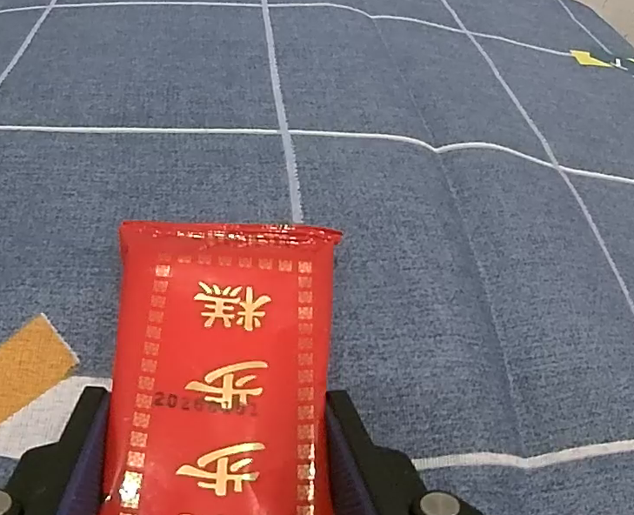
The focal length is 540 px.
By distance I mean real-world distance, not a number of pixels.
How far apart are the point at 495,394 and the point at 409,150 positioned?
104mm

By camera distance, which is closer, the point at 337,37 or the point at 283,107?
the point at 283,107

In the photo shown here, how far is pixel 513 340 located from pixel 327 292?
2.50 inches

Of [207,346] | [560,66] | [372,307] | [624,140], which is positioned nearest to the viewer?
[207,346]

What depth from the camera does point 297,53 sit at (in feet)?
0.806

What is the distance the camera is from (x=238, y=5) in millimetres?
276

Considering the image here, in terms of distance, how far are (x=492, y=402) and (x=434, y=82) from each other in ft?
0.541

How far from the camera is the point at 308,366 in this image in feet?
0.392

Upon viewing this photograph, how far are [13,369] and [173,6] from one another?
22.6 centimetres

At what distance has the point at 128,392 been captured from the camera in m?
0.109

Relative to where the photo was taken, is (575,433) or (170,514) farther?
(575,433)

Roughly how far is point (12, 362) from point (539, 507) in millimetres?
144

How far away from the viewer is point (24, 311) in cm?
13.3

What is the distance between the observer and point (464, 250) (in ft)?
0.574

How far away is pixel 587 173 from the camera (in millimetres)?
223

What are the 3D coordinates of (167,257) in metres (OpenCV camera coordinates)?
(-0.037, 0.000, 0.128)

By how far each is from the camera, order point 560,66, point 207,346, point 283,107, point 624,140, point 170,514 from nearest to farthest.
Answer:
1. point 170,514
2. point 207,346
3. point 283,107
4. point 624,140
5. point 560,66

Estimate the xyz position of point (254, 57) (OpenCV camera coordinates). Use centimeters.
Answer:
(-2.7, -9.3, 23.8)

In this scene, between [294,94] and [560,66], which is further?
[560,66]

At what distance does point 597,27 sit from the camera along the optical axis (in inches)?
14.35

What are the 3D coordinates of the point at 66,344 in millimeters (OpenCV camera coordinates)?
(-66, 23, 129)

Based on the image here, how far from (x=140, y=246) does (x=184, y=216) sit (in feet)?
0.125

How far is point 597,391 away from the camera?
146 millimetres
